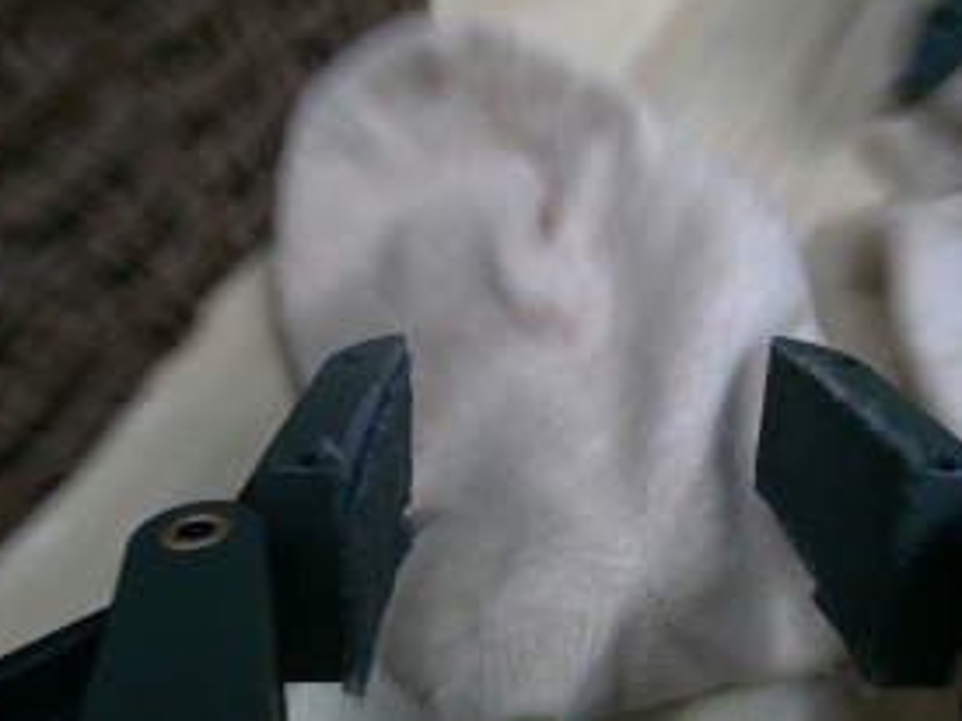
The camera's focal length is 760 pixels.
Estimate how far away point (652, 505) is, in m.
0.106
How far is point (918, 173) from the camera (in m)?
0.146
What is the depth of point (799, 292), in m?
0.109
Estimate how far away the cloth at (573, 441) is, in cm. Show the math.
Real size ≈ 10.5 cm
Edges: (485, 33), (631, 707)
Apparent size = √((631 - 485)² + (707 - 33)²) = 690 px
Depth = focal length · real size / apparent size = 760 · 10.5 / 690 = 11.6 cm
